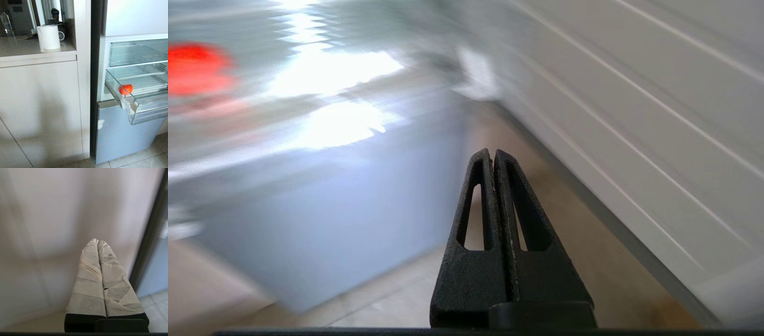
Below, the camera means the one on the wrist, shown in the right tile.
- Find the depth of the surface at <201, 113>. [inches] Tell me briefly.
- I'd estimate 18.5 inches.
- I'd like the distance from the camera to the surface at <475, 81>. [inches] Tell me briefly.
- Roughly 19.9 inches from the viewpoint.
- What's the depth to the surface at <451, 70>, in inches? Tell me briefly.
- 22.5 inches.
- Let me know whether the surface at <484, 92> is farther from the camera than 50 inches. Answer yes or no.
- no
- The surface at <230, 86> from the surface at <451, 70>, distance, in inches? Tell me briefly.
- Straight line: 14.3 inches.
